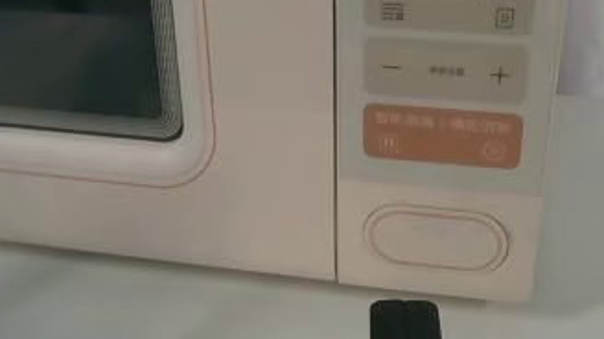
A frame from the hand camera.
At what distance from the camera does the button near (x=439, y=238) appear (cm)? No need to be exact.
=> Approximately 29 centimeters
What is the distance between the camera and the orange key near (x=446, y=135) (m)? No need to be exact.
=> Approximately 0.27 meters
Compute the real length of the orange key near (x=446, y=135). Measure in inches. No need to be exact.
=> Approximately 2 inches
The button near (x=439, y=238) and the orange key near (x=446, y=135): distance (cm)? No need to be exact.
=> Approximately 5 centimeters
